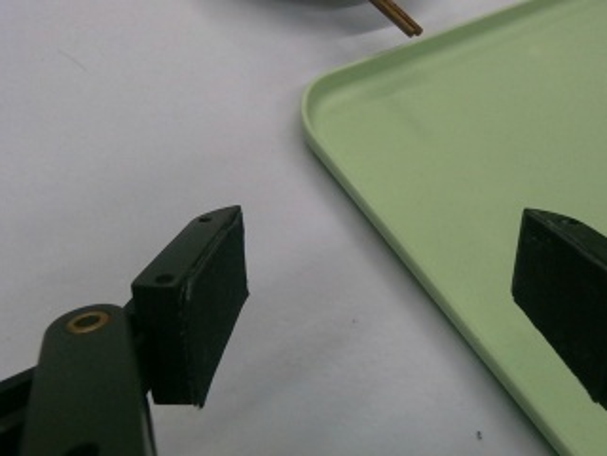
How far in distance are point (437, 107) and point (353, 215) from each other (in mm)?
90

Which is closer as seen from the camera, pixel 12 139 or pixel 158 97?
pixel 12 139

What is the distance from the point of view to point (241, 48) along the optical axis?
0.234 metres

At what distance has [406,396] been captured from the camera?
0.153 meters

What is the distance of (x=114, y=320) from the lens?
0.071 metres

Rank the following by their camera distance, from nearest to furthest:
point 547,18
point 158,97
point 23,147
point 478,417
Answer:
point 478,417 → point 23,147 → point 158,97 → point 547,18

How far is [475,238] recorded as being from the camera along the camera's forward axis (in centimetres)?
18.8

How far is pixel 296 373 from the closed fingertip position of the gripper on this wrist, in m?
0.071

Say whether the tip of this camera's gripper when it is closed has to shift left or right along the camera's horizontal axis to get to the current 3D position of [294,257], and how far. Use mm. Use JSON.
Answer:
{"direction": "left", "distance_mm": 23}

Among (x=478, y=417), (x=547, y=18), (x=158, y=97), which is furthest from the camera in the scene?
(x=547, y=18)

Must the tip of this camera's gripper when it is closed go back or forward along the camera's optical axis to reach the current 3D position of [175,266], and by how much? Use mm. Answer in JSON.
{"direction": "back", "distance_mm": 34}

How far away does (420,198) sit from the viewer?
19.4 cm

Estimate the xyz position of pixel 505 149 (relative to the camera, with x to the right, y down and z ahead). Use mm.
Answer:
(112, -44, 218)

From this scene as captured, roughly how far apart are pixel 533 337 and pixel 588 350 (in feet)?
0.347

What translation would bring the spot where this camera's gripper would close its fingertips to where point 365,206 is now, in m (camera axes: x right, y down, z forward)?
(0.008, -0.012, 0.072)

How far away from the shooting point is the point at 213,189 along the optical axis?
0.188 m

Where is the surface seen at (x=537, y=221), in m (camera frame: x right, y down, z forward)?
(0.053, -0.002, 0.089)

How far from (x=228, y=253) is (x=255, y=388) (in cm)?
7.8

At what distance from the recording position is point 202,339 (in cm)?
7.8

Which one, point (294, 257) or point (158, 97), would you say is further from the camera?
point (158, 97)

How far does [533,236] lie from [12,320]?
17.1 cm

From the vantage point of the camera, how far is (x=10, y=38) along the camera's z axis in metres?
0.217

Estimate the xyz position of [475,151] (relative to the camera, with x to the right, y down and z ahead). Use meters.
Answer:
(0.093, -0.041, 0.214)

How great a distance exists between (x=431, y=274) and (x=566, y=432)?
0.258 ft

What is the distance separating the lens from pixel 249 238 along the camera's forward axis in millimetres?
178

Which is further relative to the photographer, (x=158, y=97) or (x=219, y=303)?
(x=158, y=97)

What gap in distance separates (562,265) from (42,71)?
23.6 cm
